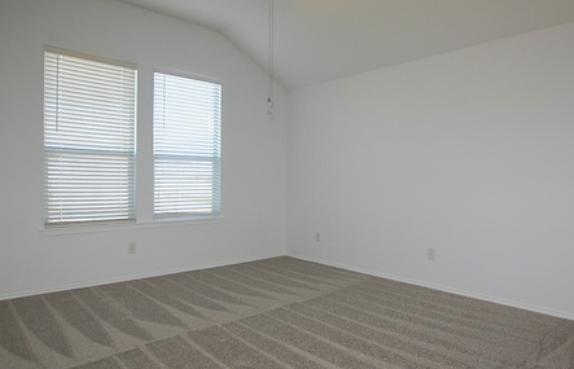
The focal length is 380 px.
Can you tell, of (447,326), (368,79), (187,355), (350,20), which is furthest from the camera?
(368,79)

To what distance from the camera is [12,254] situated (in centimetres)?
354

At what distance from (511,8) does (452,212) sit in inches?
74.2

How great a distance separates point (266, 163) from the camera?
18.1 feet

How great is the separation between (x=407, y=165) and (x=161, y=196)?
288 cm

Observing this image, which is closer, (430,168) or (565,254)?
(565,254)

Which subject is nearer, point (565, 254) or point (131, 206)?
point (565, 254)

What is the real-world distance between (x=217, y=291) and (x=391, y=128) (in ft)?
8.77

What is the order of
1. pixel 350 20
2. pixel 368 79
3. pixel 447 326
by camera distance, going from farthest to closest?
1. pixel 368 79
2. pixel 350 20
3. pixel 447 326

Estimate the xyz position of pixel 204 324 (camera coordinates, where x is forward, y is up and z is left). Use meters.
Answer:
(2.92, -1.10, 0.64)

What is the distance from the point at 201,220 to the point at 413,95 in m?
2.92

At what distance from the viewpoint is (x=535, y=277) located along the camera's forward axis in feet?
10.7

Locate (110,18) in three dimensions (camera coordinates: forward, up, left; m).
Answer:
(4.17, 1.71, 1.83)

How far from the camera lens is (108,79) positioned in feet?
13.7

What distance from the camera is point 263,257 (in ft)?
17.9

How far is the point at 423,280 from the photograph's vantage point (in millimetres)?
4059

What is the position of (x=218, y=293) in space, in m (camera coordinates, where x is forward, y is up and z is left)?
(3.74, -1.09, 0.68)

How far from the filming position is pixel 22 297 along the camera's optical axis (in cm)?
353

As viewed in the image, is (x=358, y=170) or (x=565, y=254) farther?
(x=358, y=170)

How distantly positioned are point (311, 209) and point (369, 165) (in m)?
1.14

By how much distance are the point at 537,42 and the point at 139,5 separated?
3959mm

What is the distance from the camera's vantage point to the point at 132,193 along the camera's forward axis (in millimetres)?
4323

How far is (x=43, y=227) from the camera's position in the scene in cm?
370
